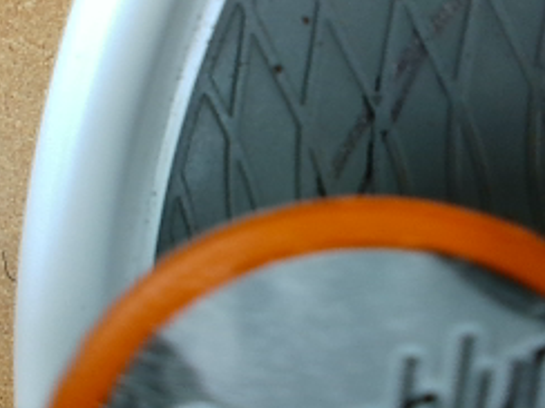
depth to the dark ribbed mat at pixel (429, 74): 9 cm
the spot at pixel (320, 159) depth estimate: 9 cm
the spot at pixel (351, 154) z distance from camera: 9 cm
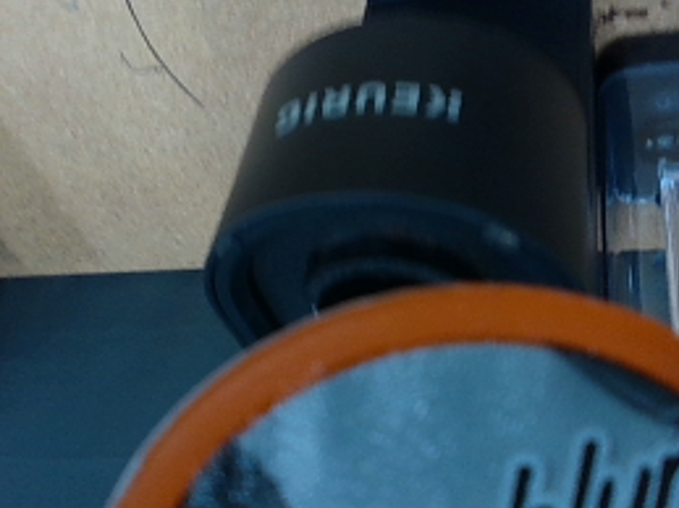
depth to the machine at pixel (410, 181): 21 cm
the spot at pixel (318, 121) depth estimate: 23 cm
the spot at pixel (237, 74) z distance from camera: 55 cm
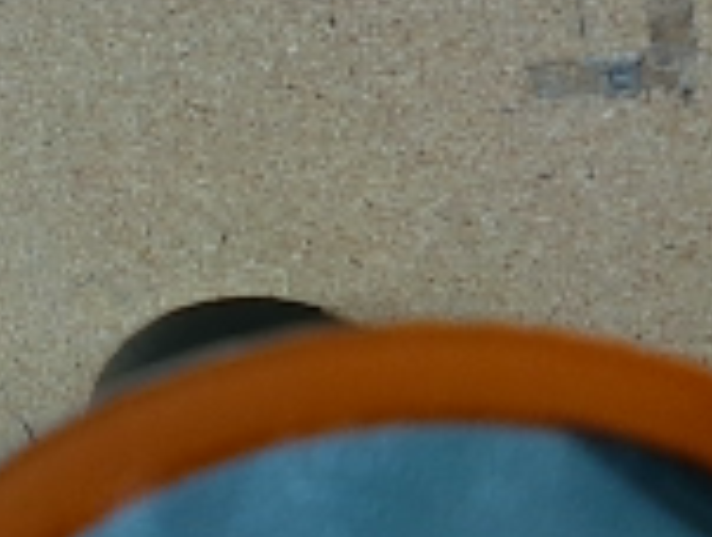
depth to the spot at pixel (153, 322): 46 cm
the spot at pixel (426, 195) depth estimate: 43 cm
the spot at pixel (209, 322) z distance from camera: 45 cm
